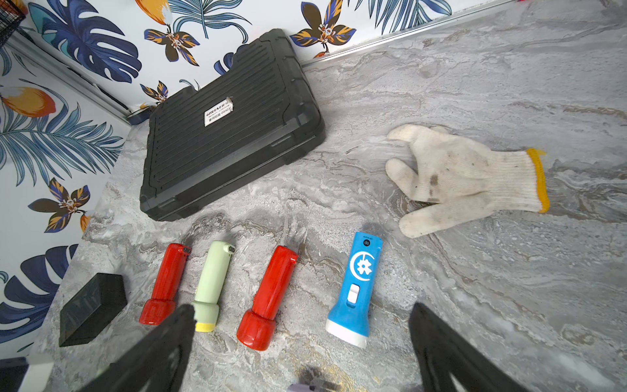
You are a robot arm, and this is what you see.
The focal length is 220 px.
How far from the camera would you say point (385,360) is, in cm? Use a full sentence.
Judging by eye, point (385,360) is 24.8 cm from the camera.
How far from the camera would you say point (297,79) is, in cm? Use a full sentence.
Judging by eye, point (297,79) is 37.8 cm from the camera.
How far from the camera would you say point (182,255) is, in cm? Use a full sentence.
Judging by eye, point (182,255) is 39.5 cm from the camera.
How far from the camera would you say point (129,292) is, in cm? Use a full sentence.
Judging by eye, point (129,292) is 43.5 cm from the camera.
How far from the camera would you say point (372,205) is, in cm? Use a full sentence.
Judging by eye, point (372,205) is 32.2 cm from the camera.
